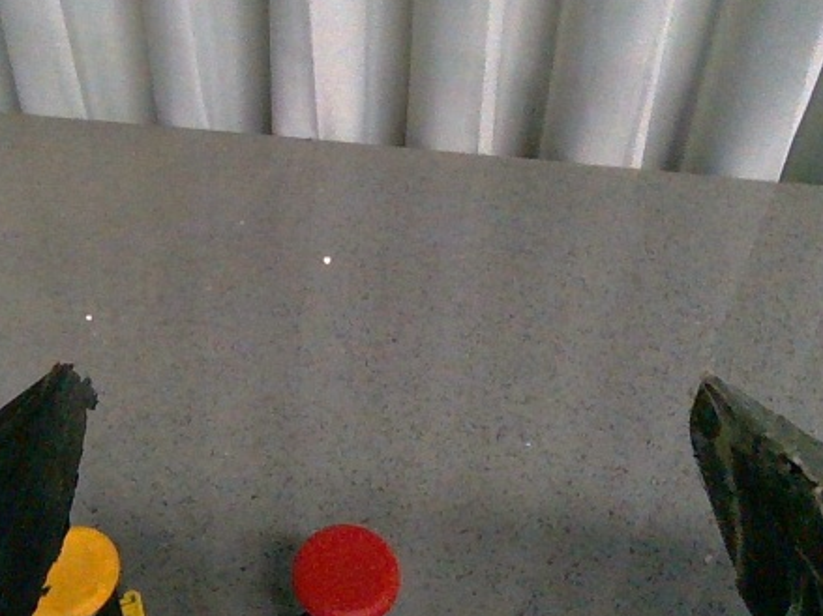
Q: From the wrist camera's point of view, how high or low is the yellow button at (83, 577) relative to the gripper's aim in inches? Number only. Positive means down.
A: 6.5
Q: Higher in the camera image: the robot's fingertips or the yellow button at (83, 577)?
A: the robot's fingertips
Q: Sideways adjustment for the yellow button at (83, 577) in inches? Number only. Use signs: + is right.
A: -3.5
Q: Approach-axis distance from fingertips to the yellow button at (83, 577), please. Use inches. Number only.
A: 3.5
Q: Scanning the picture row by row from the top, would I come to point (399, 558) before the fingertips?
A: no
